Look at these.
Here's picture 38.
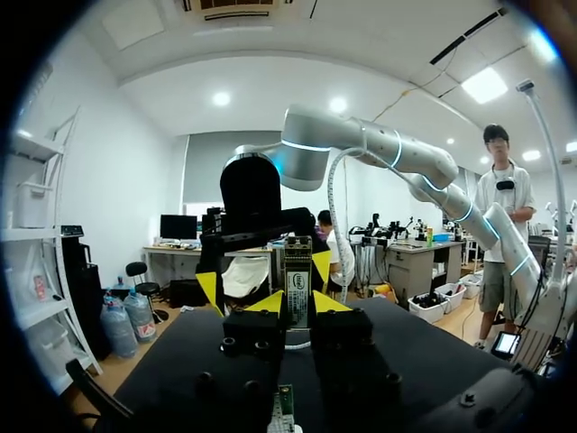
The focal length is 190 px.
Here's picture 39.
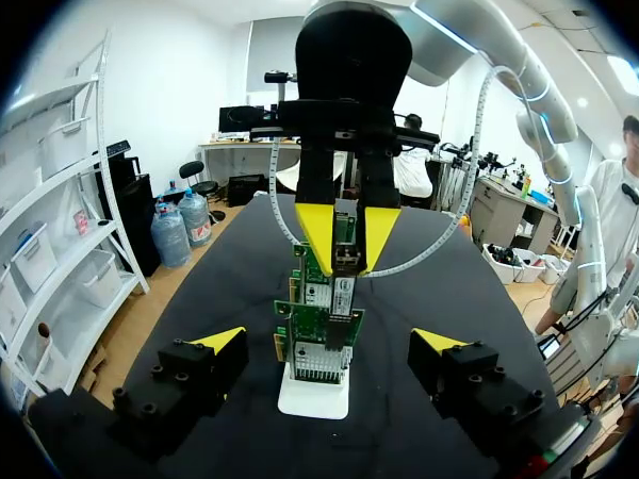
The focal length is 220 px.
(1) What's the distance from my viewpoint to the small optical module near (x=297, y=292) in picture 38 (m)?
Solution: Maybe 0.10 meters.
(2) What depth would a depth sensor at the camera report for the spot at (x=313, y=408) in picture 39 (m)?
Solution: Estimated at 0.20 meters.
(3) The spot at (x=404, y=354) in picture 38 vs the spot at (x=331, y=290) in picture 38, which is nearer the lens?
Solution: It looks like the spot at (x=404, y=354) in picture 38 is nearer.
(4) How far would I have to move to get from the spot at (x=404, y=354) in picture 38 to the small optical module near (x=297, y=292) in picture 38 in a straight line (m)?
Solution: About 0.37 meters, straight-line.
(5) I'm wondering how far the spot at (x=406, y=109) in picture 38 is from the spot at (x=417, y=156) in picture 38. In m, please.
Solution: approx 2.34 meters
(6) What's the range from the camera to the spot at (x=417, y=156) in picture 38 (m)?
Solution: About 0.36 meters.
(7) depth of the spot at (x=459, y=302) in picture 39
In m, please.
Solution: Close to 0.35 meters.
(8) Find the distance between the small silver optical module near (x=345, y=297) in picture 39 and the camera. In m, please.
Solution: It's roughly 0.14 meters from the lens.
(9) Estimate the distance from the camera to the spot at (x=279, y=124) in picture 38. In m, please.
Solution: Its depth is about 2.66 meters.
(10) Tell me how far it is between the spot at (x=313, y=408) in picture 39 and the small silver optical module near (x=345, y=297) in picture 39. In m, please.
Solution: About 0.17 meters apart.
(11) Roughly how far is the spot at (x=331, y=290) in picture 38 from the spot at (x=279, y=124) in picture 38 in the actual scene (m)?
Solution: About 2.48 meters apart.
